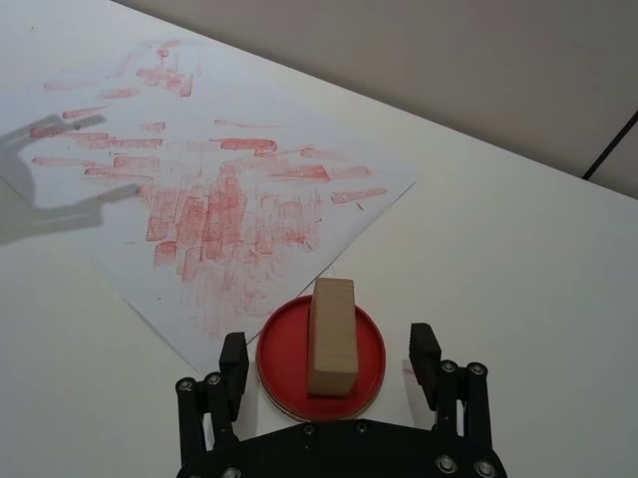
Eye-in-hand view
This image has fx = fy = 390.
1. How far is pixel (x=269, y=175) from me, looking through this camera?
~285 millimetres
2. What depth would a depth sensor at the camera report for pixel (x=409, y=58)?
~318 millimetres
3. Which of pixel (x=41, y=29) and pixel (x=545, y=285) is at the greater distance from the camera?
Pixel (x=41, y=29)
